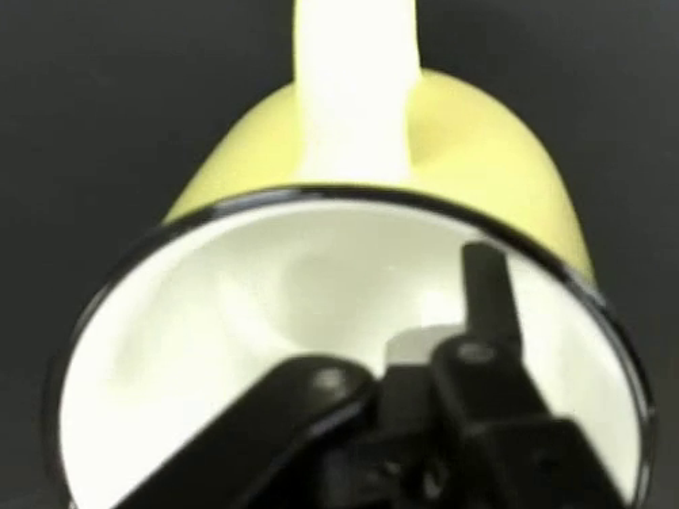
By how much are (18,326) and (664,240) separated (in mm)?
161

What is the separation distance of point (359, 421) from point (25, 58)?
5.75 inches

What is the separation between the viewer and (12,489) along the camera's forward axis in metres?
0.283

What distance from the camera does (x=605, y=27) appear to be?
0.683 feet

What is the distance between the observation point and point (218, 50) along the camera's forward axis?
0.221 m

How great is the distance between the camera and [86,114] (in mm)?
231

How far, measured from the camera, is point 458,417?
0.363 feet

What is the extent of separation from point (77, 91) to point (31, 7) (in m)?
0.020

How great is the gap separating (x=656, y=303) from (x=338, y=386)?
0.461 ft

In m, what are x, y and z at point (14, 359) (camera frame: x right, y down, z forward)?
(-0.082, 0.026, 0.263)

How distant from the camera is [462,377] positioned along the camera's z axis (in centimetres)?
12.1

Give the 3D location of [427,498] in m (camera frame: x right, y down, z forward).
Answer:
(0.011, 0.030, 0.123)

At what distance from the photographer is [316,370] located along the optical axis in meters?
0.121

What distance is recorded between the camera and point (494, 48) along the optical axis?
213mm

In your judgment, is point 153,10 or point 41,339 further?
point 41,339

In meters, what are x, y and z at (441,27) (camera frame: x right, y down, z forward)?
(0.022, -0.049, 0.212)

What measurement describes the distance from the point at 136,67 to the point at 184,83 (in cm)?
1.1

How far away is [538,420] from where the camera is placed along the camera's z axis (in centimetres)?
10.4

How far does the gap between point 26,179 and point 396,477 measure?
0.151m
